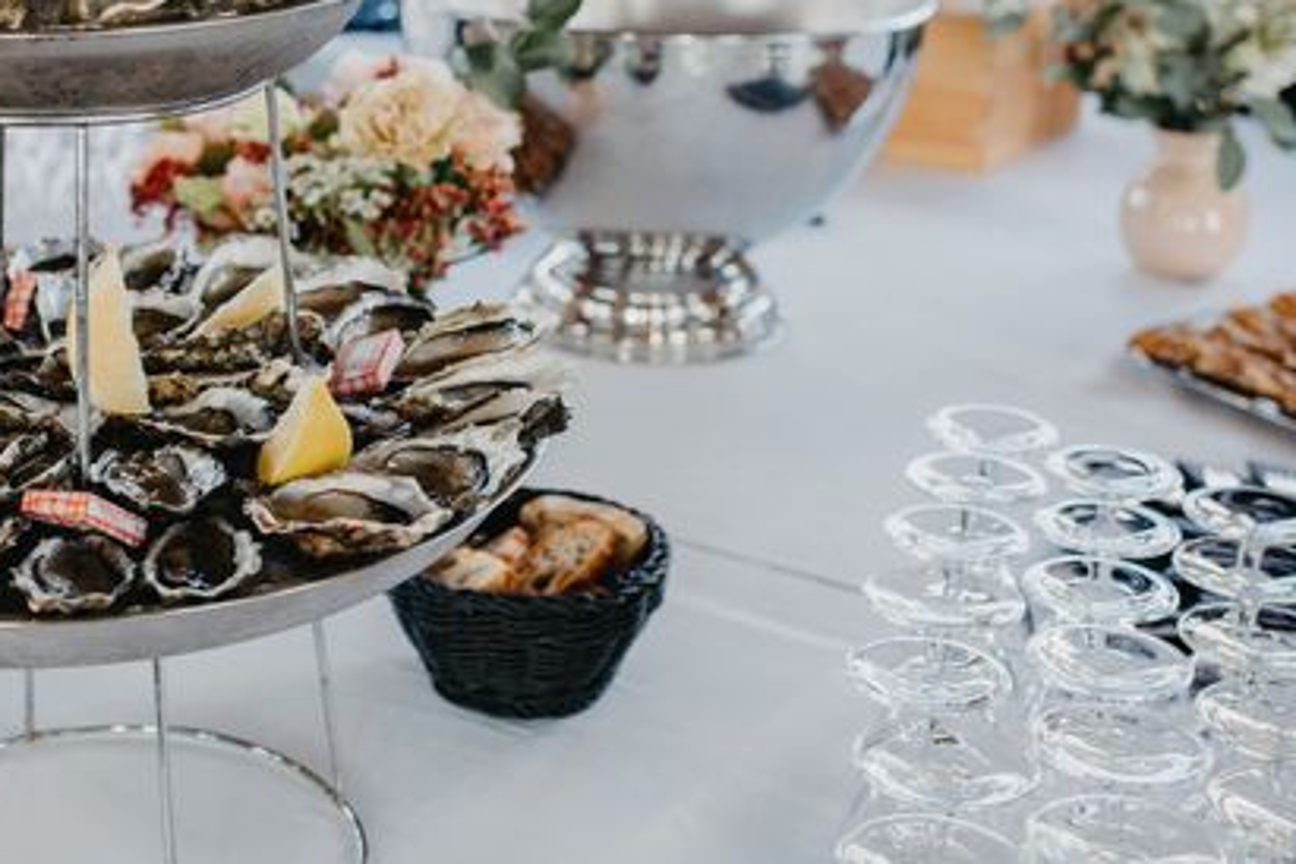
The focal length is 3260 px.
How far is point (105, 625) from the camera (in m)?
1.262
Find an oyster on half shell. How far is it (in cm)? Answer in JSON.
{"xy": [348, 515], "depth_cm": 133.7}
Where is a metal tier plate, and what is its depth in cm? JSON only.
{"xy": [29, 632], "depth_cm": 126.0}
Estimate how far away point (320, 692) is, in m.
1.612
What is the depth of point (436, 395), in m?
1.452
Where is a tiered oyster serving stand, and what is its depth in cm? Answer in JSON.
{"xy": [55, 641], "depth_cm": 126.3}
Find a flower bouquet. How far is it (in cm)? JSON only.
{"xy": [348, 168], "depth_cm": 195.0}
